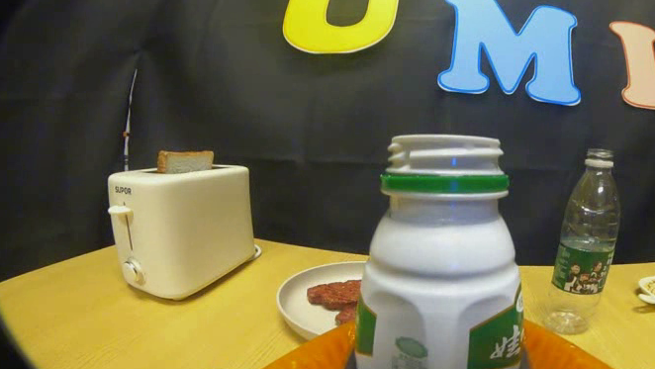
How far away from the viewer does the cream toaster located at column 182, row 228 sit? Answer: approx. 34.8 centimeters
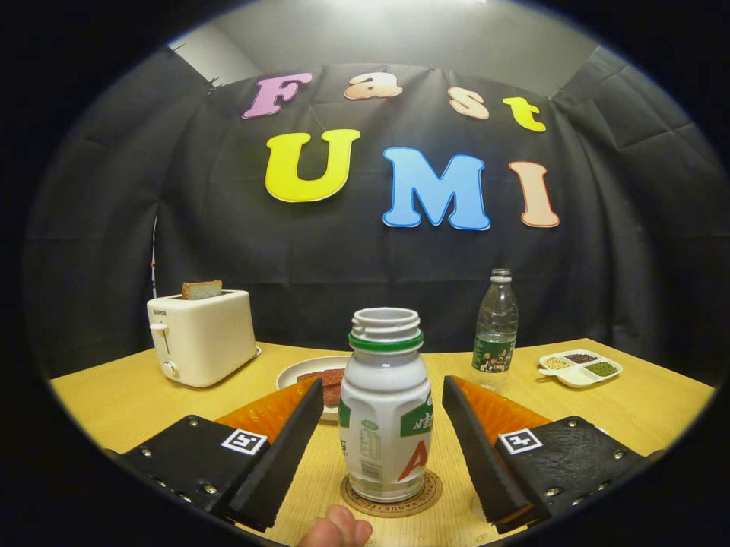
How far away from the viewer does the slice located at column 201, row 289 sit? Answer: approx. 39.2 centimeters
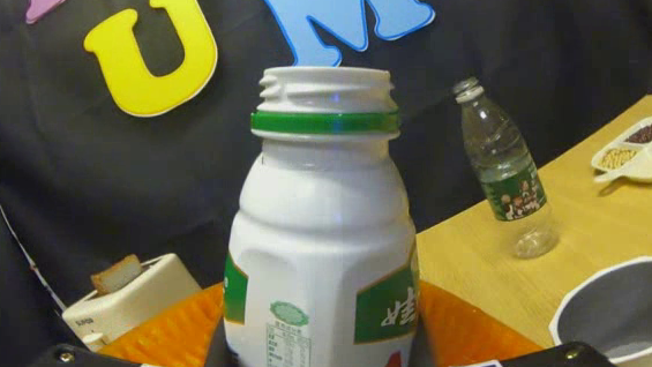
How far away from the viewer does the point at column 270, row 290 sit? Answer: approx. 9.0 centimeters
